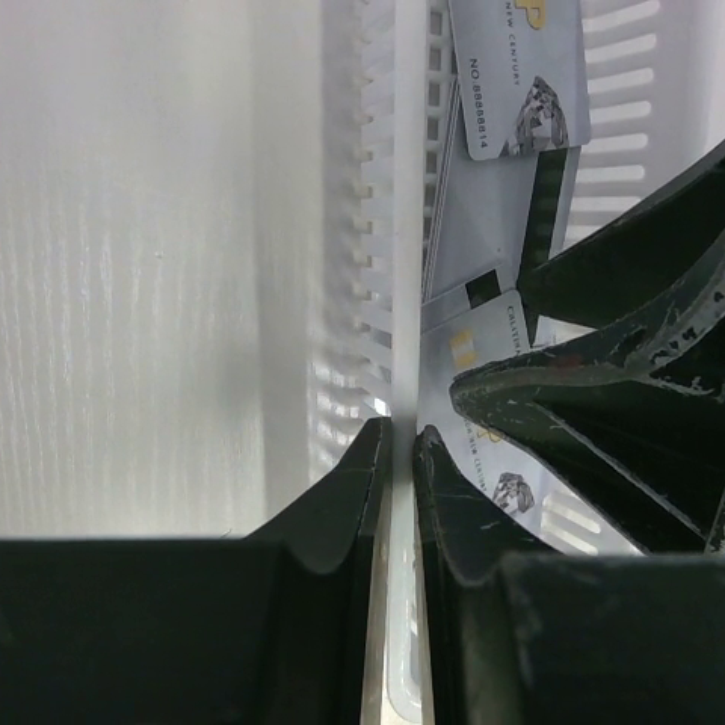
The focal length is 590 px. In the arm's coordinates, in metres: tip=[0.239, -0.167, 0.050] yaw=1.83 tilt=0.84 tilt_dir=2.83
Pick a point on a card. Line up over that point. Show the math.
Card: pixel (520, 61)
Where the gripper would land: (399, 439)
Error right in the picture: about 0.060 m
Error up in the picture: about 0.104 m
Picture right, in the arm's axes = (cos(yaw), sin(yaw)) = (cos(1.83), sin(1.83)) = (-0.256, 0.967)
Picture up, in the arm's axes = (-sin(yaw), cos(yaw)) = (-0.967, -0.256)
Move = error right * picture right + error up * picture up = 0.060 * (-0.256, 0.967) + 0.104 * (-0.967, -0.256) = (-0.116, 0.031) m
New position = tip + move = (0.239, -0.167) + (-0.116, 0.031) = (0.123, -0.136) m
Length of the move = sqrt((-0.116)^2 + 0.031^2) = 0.120 m
Lined up already (within 0.02 m)? 0.120 >= 0.02, so no
